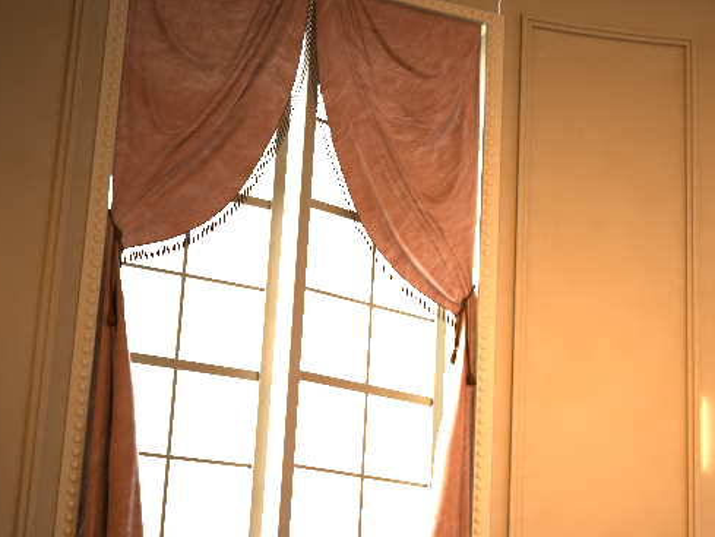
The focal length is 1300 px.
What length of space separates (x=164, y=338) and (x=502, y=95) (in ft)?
5.08

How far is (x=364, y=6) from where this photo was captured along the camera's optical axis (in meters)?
4.88

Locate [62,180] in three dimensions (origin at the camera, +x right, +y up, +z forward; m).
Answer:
(-0.87, 0.25, 4.10)

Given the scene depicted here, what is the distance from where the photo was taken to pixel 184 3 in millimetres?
4511

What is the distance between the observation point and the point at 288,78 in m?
4.66

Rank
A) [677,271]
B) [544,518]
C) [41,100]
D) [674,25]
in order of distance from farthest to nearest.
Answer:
[674,25]
[677,271]
[544,518]
[41,100]

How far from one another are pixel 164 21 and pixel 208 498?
1.55 metres

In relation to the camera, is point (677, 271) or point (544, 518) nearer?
point (544, 518)

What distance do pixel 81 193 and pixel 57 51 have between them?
44 centimetres

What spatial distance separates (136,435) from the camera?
393cm

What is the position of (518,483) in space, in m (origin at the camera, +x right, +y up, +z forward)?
(0.55, -0.74, 4.45)

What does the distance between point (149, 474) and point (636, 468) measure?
5.49 feet

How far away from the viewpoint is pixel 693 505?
446 centimetres

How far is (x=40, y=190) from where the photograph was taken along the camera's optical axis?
407 cm

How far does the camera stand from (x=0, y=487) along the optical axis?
12.4ft

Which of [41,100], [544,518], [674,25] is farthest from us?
[674,25]

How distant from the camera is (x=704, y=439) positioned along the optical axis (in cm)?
456

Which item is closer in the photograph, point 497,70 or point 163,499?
point 163,499

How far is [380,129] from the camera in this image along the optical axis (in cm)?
475

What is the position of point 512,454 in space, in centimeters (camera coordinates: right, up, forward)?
(53, -64, 447)

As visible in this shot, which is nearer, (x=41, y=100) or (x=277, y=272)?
(x=41, y=100)

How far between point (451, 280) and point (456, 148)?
1.63 feet

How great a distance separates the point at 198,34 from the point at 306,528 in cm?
167
